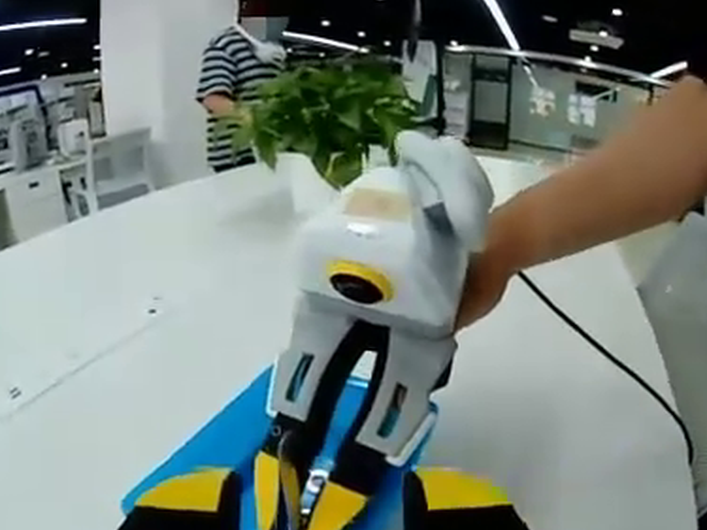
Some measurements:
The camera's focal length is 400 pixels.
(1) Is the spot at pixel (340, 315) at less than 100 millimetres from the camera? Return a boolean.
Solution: False
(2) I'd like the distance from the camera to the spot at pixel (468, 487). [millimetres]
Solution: About 92 millimetres.
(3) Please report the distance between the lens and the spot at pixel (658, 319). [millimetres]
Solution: About 424 millimetres.
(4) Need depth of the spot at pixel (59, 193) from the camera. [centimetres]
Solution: About 195 centimetres.
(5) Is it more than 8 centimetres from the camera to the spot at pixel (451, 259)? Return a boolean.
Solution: True
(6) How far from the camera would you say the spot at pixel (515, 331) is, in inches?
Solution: About 17 inches.
